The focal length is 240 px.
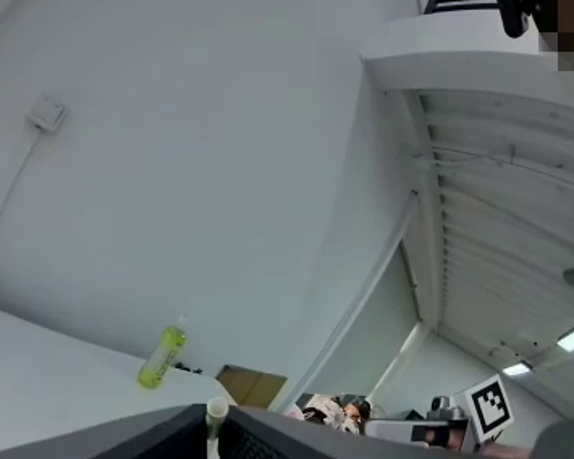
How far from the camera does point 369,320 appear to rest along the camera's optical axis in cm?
279.7

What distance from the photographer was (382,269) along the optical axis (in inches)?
76.39

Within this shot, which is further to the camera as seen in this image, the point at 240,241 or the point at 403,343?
the point at 403,343

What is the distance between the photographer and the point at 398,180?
183.6 cm

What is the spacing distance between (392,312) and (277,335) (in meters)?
2.73

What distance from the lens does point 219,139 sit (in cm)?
76.7

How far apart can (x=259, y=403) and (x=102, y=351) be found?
46.01 inches

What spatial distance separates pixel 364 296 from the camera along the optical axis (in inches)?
72.86

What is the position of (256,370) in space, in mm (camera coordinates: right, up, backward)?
(-136, -763, -1177)

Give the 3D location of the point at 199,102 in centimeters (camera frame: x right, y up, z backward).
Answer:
(-23.8, 39.4, -69.6)

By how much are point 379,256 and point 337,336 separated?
0.70 metres

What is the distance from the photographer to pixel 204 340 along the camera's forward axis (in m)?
0.88

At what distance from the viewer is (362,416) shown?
3965 millimetres

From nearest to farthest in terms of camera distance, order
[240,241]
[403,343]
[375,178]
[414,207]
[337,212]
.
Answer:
1. [240,241]
2. [337,212]
3. [375,178]
4. [414,207]
5. [403,343]

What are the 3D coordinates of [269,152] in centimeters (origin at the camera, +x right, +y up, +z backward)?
(-5.8, 28.4, -92.4)

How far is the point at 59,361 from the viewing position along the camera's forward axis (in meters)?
0.32

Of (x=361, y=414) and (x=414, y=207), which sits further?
(x=361, y=414)

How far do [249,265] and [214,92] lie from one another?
63.3 centimetres

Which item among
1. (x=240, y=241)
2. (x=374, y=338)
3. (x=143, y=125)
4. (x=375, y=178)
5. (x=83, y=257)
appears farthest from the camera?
(x=374, y=338)

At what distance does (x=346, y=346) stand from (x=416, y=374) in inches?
147.78

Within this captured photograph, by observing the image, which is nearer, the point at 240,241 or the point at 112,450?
the point at 112,450

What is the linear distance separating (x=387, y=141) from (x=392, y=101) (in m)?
0.24

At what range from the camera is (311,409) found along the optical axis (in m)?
2.11
